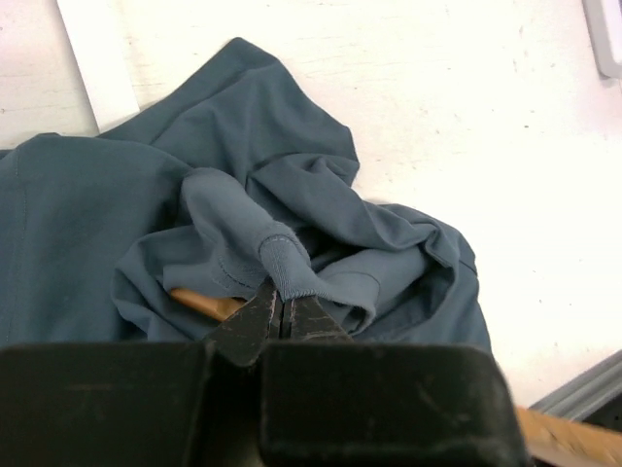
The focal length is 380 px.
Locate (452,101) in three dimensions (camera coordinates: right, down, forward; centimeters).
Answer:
(15.2, -13.8, 38.6)

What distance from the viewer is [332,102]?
0.335 meters

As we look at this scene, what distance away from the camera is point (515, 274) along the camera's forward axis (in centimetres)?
41.3

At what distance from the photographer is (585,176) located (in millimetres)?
464

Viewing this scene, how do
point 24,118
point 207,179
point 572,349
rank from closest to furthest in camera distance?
point 207,179 → point 24,118 → point 572,349

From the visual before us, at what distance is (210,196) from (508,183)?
0.344 m

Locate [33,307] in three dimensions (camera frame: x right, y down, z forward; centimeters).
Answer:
(-16.5, 4.3, 23.1)

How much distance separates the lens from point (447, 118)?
1.257ft

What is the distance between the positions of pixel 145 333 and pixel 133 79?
0.179 metres

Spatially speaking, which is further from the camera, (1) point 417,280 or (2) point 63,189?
(1) point 417,280

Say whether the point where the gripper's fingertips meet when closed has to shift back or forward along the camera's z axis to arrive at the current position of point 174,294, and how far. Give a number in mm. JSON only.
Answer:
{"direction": "forward", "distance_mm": 77}

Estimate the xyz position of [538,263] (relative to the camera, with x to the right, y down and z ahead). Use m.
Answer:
(0.266, 0.029, 0.427)

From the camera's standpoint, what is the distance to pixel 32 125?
0.250m

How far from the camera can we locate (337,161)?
306 millimetres

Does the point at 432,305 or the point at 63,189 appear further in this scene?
the point at 432,305

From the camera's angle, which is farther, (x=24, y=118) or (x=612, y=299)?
(x=612, y=299)

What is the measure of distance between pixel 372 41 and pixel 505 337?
1.085ft

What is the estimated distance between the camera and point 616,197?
19.11 inches

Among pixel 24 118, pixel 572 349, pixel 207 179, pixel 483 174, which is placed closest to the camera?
pixel 207 179

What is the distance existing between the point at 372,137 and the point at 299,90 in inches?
3.50

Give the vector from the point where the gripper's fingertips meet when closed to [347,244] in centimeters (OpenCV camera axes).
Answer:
(3.8, -1.1, 13.6)

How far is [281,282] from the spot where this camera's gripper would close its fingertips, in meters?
0.026

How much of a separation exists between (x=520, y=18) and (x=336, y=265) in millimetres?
387

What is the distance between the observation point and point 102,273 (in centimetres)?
23.9

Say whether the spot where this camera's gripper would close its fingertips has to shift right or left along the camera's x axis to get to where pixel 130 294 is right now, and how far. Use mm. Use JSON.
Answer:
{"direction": "left", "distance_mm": 104}

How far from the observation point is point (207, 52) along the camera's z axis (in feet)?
0.966

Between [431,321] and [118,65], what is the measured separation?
294 millimetres
